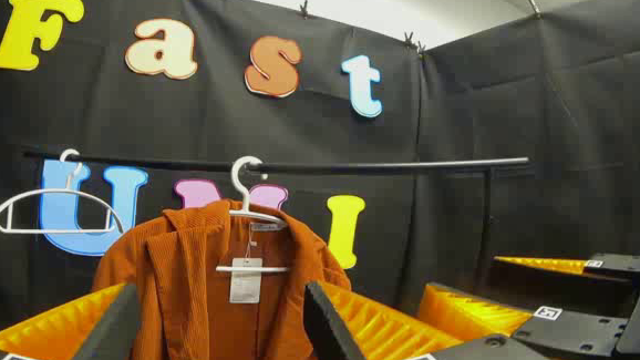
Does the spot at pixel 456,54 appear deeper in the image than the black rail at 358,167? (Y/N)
Y.
